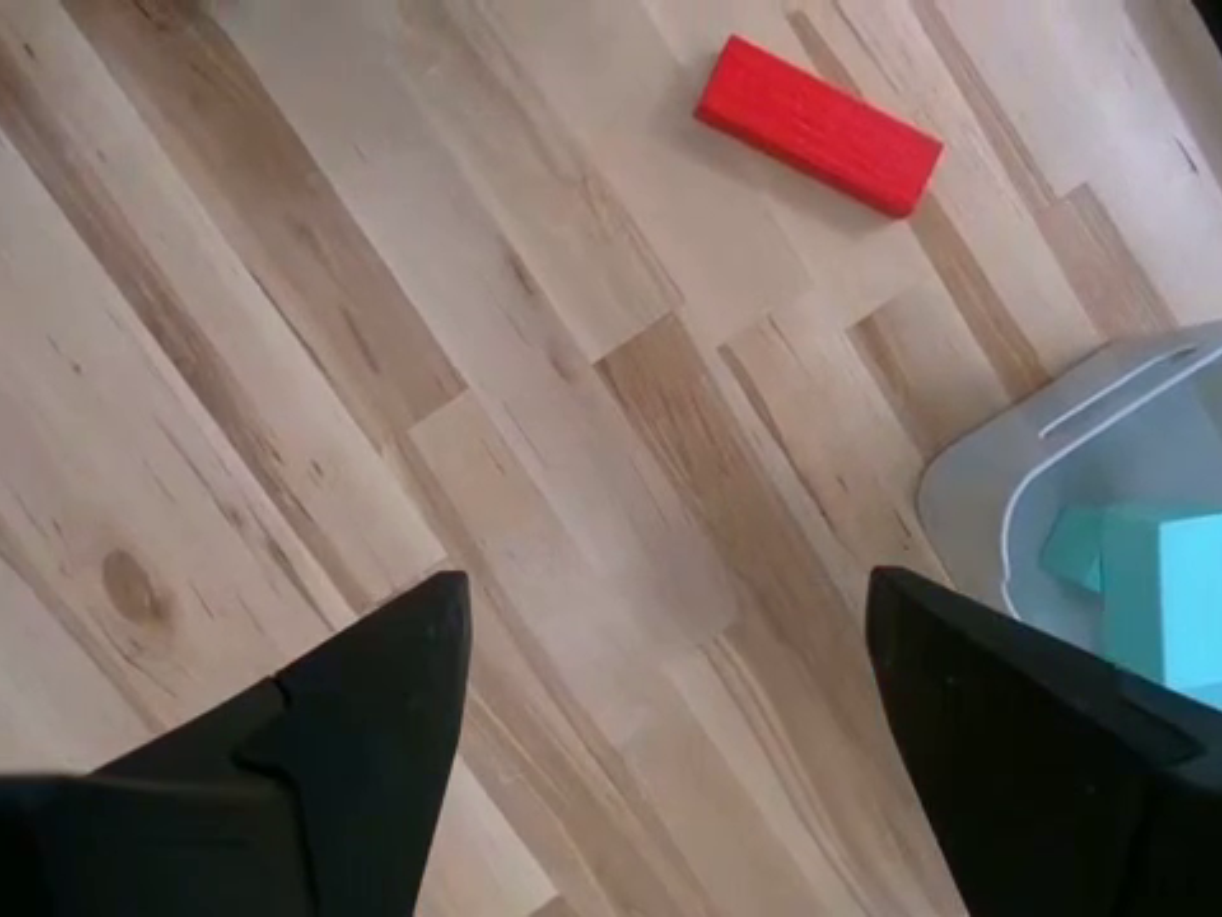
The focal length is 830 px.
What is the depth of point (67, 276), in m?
0.307
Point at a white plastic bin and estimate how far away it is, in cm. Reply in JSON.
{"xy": [968, 510], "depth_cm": 28.3}
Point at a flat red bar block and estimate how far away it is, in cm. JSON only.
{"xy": [815, 126], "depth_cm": 30.4}
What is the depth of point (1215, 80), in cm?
32.5
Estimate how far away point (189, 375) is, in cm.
31.4
